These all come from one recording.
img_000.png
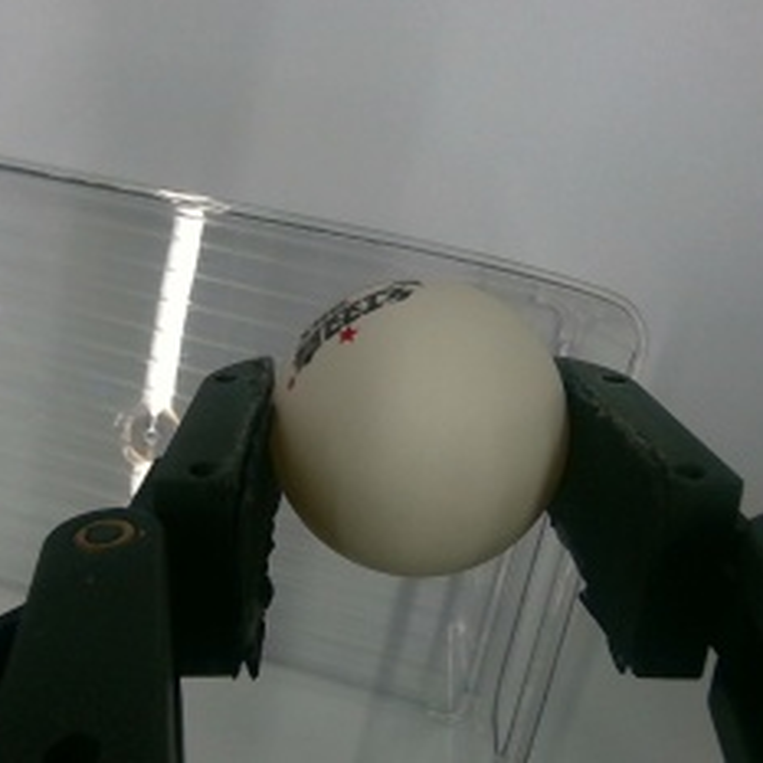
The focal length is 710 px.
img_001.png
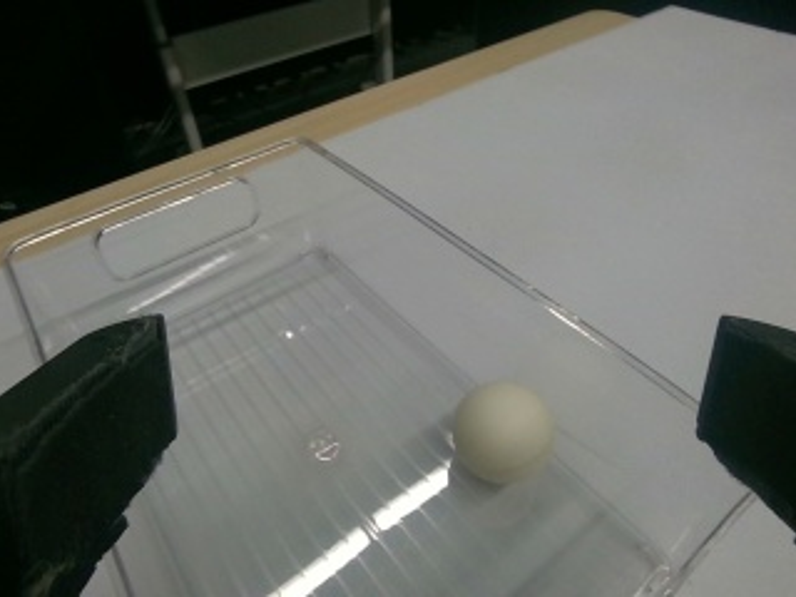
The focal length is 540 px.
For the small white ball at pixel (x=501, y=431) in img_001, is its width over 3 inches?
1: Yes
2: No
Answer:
2
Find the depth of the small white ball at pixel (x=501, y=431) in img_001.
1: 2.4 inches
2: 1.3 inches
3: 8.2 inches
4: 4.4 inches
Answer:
3
